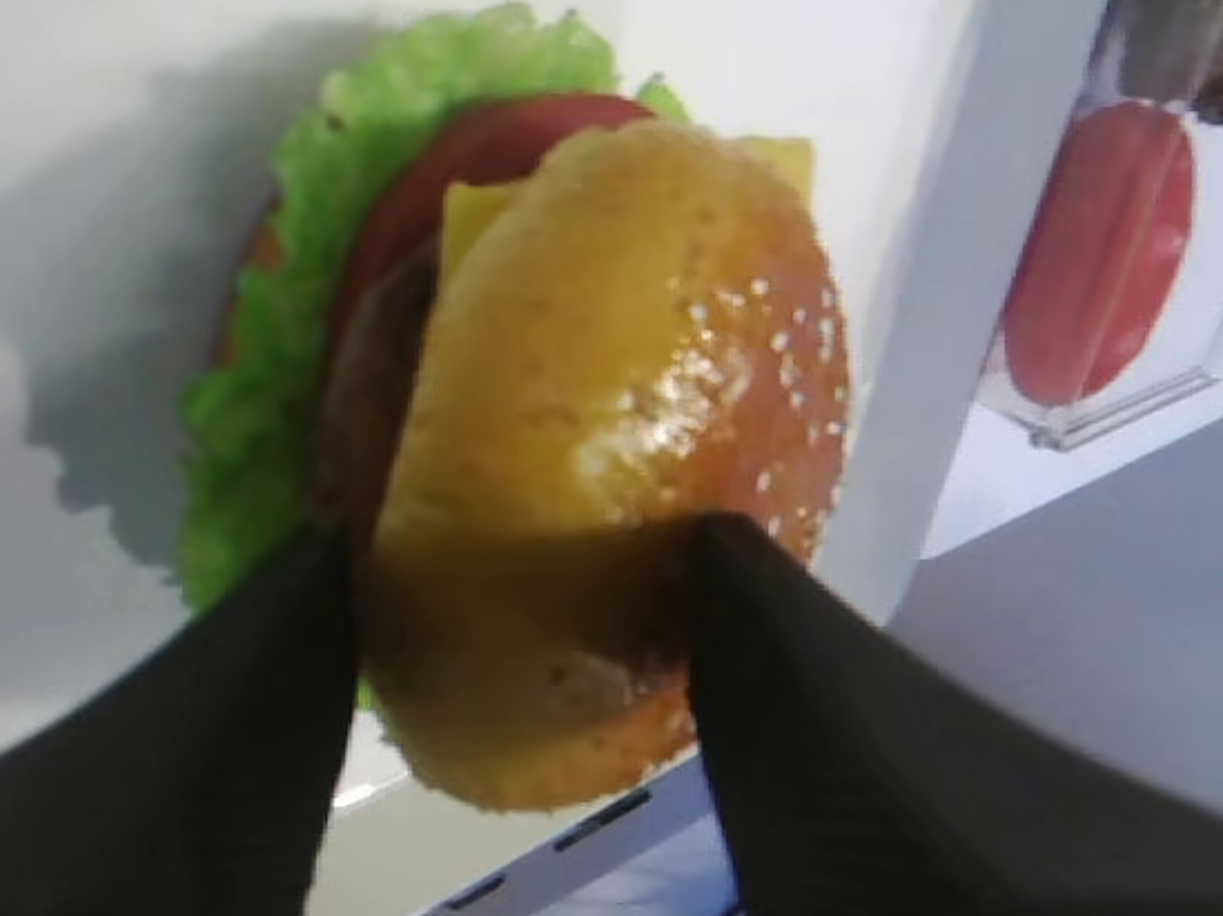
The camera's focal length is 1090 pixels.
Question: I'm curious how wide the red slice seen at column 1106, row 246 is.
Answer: 0.041 meters

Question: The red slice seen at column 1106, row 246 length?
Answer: 0.079 meters

